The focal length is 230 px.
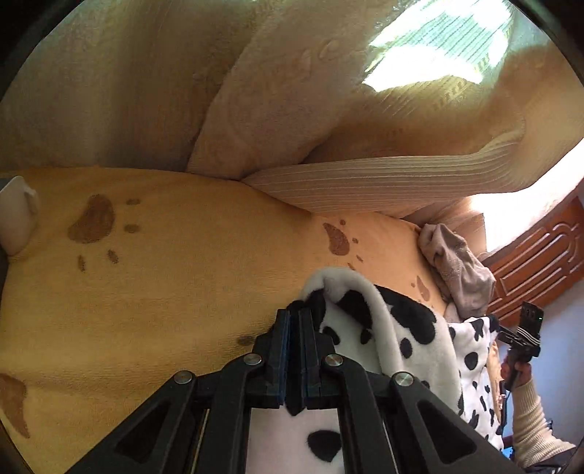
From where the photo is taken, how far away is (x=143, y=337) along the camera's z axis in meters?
0.099

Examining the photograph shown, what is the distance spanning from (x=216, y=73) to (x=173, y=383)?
0.598 feet

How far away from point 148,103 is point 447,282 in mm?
449

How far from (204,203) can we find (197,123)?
7.0 cm

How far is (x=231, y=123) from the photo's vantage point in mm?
148

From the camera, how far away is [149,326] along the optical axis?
10.3 cm

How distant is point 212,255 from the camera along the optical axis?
0.146 m

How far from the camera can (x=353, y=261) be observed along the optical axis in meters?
0.211

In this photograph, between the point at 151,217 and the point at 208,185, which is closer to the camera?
the point at 151,217

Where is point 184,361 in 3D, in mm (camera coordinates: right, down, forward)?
(-61, 58, 104)

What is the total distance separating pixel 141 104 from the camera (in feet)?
0.378

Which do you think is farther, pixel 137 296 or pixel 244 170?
pixel 244 170

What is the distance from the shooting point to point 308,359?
77 mm

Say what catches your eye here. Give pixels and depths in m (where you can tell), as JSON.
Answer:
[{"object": "orange blanket", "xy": [175, 291], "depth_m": 0.122}, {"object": "white plug block", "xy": [16, 215]}, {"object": "wooden panel", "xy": [540, 263]}]

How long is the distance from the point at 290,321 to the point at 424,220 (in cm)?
38.4

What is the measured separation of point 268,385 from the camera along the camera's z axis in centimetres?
6.4

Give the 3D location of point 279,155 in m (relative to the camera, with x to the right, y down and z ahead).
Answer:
(-0.014, -0.095, 0.194)

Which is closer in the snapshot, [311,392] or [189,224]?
[311,392]
